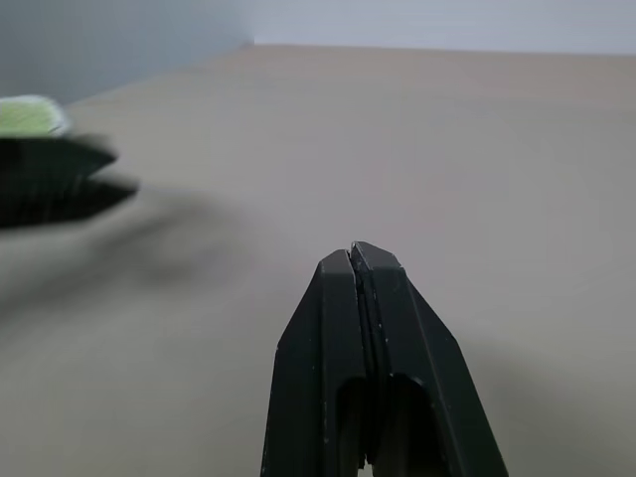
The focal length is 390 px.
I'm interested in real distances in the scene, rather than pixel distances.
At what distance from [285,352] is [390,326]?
0.018 m

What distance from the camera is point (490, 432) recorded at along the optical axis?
55 millimetres

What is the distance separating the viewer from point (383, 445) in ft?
0.208

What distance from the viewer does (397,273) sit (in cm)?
7.6

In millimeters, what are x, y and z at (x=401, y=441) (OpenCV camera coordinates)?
(14, 32, 61)

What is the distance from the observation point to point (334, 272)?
0.253 feet

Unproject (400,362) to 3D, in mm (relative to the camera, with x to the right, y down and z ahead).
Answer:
(13, 19, 60)

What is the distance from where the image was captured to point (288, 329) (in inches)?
2.63

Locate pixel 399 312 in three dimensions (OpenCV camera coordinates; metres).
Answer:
(0.015, 0.013, 0.067)

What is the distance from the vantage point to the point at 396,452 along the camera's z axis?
0.062m

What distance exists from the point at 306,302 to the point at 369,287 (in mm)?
12

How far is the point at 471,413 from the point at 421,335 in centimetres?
1.3

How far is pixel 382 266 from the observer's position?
0.078m

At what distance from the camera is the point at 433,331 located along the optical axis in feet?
0.216

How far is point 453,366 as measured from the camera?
0.062 meters
